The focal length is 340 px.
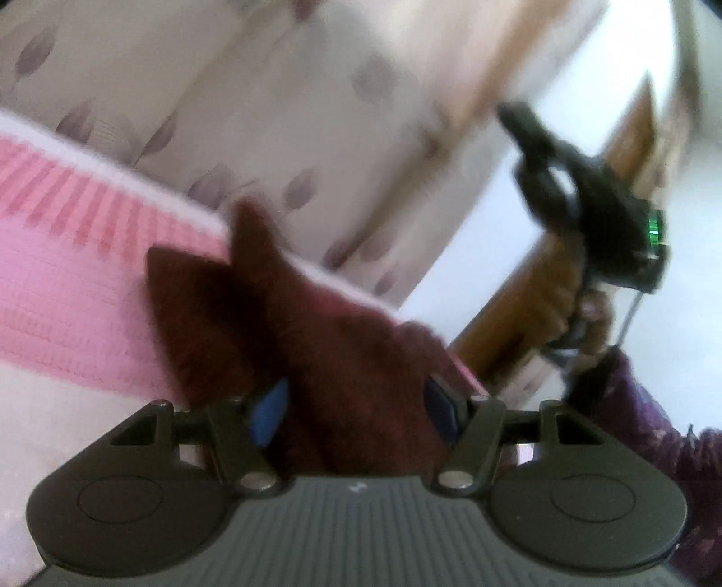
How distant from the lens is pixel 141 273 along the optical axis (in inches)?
9.79

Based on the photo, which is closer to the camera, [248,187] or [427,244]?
[248,187]

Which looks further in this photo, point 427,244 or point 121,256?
point 427,244

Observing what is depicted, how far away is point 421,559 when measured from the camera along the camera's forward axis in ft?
0.134

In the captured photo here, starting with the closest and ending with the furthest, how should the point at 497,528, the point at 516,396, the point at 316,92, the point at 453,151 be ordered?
the point at 497,528
the point at 316,92
the point at 453,151
the point at 516,396

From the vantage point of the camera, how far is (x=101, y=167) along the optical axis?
12.47 inches

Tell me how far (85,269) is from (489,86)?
72.2 centimetres

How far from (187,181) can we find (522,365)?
4.824 ft

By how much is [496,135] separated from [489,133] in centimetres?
2.7

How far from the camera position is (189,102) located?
0.342 metres

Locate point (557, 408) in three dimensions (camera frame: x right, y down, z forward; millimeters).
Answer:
(57, 30, 81)

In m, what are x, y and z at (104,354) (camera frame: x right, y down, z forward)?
(-0.149, 0.031, 0.163)

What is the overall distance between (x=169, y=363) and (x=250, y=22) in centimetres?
40.5

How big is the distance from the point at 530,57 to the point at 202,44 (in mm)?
612

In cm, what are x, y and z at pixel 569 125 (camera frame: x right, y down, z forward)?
(61.2, -50.4, 73.6)

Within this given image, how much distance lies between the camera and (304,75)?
396 mm

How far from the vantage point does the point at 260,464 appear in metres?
0.066

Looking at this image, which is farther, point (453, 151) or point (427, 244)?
point (427, 244)

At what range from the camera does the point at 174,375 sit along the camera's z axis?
192 millimetres

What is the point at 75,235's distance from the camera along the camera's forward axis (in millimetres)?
208

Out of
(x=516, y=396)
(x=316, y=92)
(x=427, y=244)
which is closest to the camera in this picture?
(x=316, y=92)

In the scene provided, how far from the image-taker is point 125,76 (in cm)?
27.8

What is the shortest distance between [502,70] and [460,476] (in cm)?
74.7
